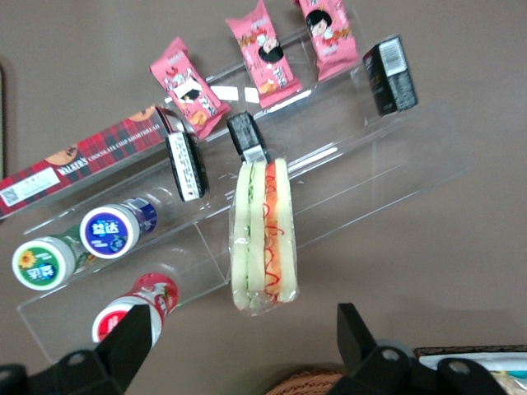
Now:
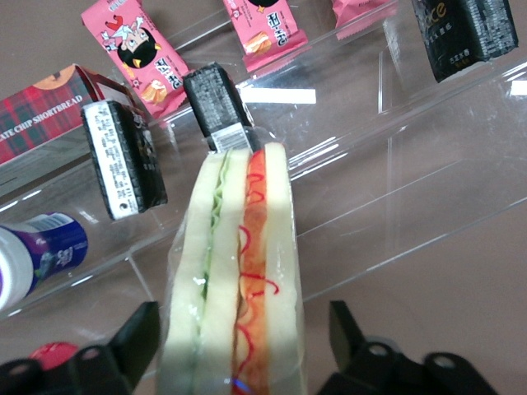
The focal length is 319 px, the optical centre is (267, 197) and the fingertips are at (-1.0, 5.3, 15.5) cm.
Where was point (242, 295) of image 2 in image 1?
[266, 236]
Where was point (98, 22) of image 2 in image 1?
[161, 72]
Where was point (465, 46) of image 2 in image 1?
[390, 101]
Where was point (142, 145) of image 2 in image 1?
[199, 157]
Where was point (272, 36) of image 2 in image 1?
[276, 82]
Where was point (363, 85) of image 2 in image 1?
[337, 110]
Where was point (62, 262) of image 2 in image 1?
[146, 227]
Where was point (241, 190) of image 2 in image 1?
[263, 185]
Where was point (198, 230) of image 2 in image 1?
[242, 205]
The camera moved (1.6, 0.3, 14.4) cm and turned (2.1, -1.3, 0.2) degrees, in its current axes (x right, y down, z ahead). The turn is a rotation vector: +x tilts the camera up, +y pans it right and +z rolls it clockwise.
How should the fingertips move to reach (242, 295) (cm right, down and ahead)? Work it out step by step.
Same point in image 1: (266, 236)
Lens distortion: small
Without the rotation = (266, 236) rotated by (-2.1, 1.3, -0.2) degrees = (273, 248)
Parallax in y = 248 - 295 = -47 px
Pixels from centre = 248 - 197 = 51 px
Depth = (focal length * move down - pixels from centre * move ahead) / parallax = (319 * 0.3 - 51 * 14.4) / (-47) = (95.7 - 734.4) / (-47) = -638.7 / (-47) = 13.6 cm
Right of the camera = (x - centre x) * depth / focal length = (242 - 267) * 13.6 / 319 = -1.1 cm
Down from the camera = (y - centre y) * depth / focal length = (295 - 197) * 13.6 / 319 = 4.2 cm
From the fingertips = (right, down, depth) - fingertips = (-1.1, 4.2, 13.6) - (-1.0, 5.3, 15.5) = (-0.1, -1.1, -1.9) cm
Would the fingertips close on that exact spot? maybe
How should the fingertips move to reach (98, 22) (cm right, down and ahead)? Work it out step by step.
Same point in image 1: (161, 72)
Lens distortion: small
Without the rotation = (161, 72) rotated by (-2.1, 1.3, -0.2) degrees = (170, 86)
Parallax in x = 170 - 98 = 72 px
Pixels from centre = 170 - 267 = -97 px
Depth = (focal length * move right - pixels from centre * move ahead) / parallax = (319 * 1.6 - (-97) * 14.4) / 72 = (510.4 - (-1396.8)) / 72 = 1907.2 / 72 = 26.5 cm
Right of the camera ≈ -14.2 cm
Down from the camera ≈ -14.8 cm
From the fingertips = (right, down, depth) - fingertips = (-14.2, -14.8, 26.5) - (-1.0, 5.3, 15.5) = (-13.2, -20.1, 11.0) cm
Would the fingertips close on that exact spot? no
